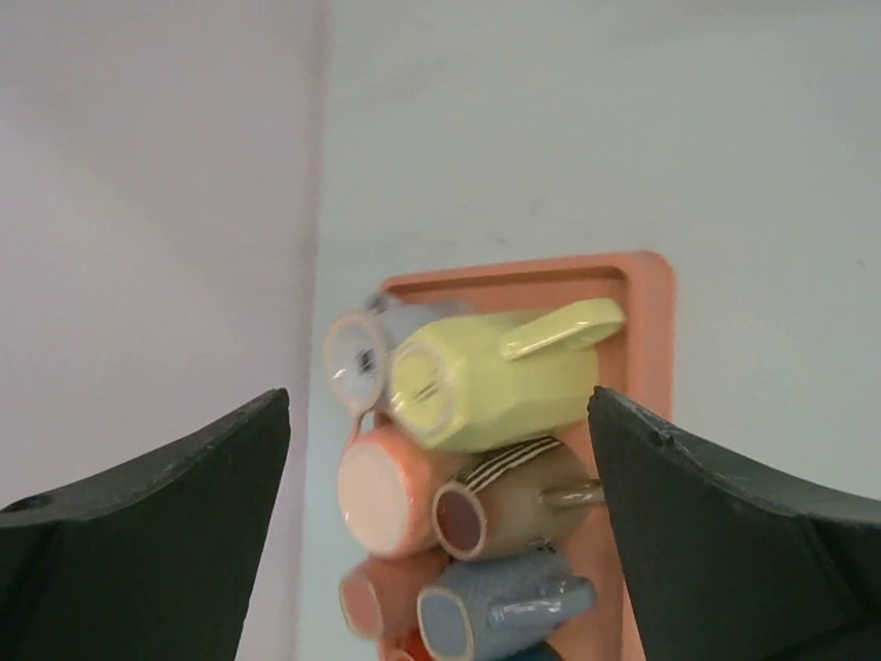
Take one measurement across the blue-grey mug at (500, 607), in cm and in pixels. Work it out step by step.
Physical size: about 10.3 cm
Edge pixels: (419, 621), (595, 592)
Size in the image = sqrt((595 - 419)^2 + (621 - 592)^2) = 178 px
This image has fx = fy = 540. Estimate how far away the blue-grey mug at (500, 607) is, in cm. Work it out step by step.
Depth = focal length * physical size / size in the image = 540 * 10.3 / 178 = 31.2 cm
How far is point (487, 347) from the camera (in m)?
0.28
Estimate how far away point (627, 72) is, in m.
0.33
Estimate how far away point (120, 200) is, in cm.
43.9
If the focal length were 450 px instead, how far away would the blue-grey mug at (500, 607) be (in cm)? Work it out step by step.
Depth = focal length * physical size / size in the image = 450 * 10.3 / 178 = 26.0 cm
